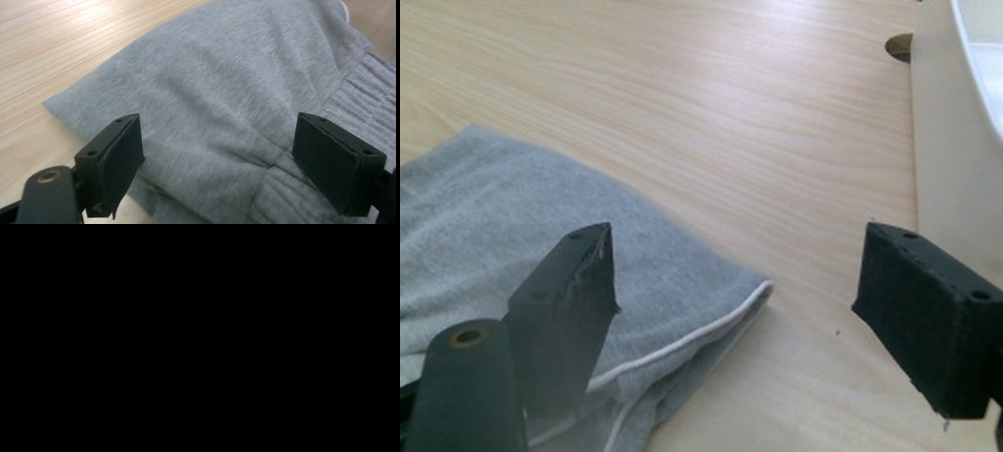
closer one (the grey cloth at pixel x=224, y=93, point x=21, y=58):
The grey cloth at pixel x=224, y=93
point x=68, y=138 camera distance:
13.2 centimeters
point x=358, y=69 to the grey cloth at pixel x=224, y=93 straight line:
10.6 centimeters
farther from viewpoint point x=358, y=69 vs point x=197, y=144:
Point x=358, y=69
